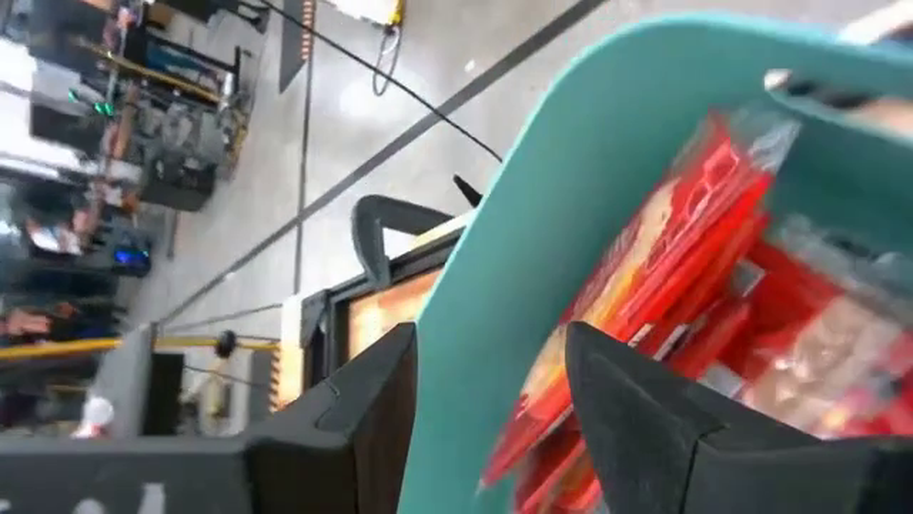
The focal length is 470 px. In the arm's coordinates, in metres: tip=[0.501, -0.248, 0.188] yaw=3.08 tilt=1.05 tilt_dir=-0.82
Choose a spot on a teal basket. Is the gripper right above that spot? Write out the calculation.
Teal basket: at (679, 66)
Going straight down, the gripper lands at: (740, 363)
Error right in the picture: about 0.019 m (as if seen from straight overhead; perspective puts the point's pixel left of the landing spot)
Error up in the picture: about 0.104 m
Picture right, in the arm's axes = (cos(yaw), sin(yaw)) = (cos(3.08), sin(3.08)) = (-0.998, 0.062)
Picture up, in the arm's axes = (-sin(yaw), cos(yaw)) = (-0.062, -0.998)
Move = error right * picture right + error up * picture up = 0.019 * (-0.998, 0.062) + 0.104 * (-0.062, -0.998) = (-0.025, -0.103) m
New position = tip + move = (0.501, -0.248) + (-0.025, -0.103) = (0.476, -0.351) m
Distance to move = sqrt((-0.025)^2 + (-0.103)^2) = 0.106 m
Lined up (within 0.02 m)? 0.106 >= 0.02, so no
